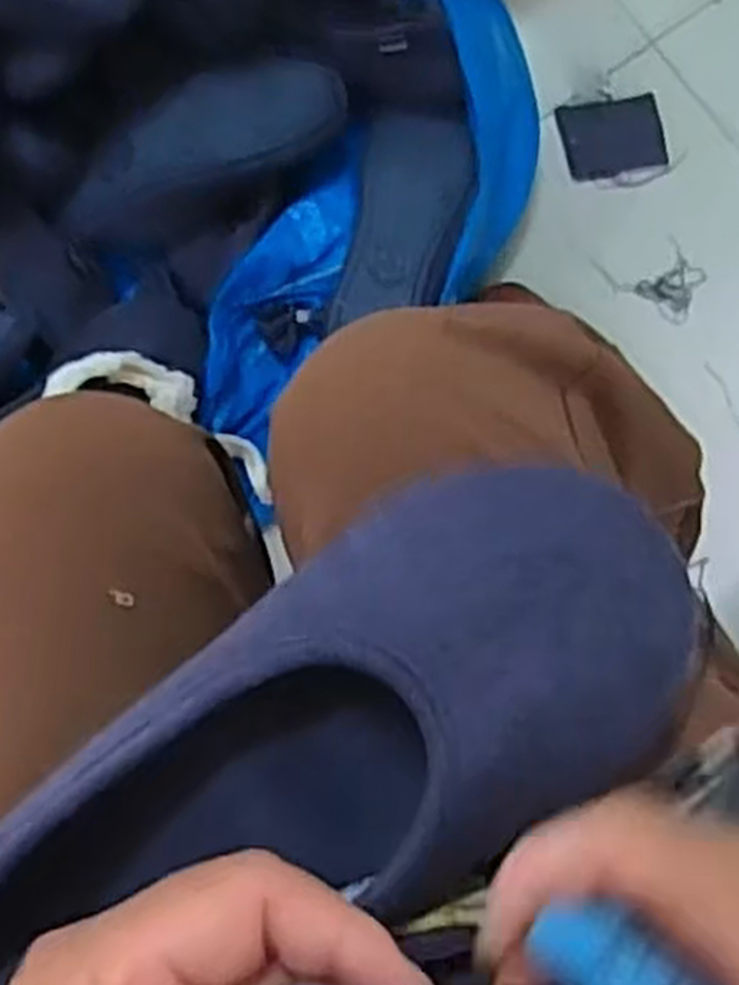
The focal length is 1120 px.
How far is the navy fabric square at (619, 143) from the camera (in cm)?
86.7
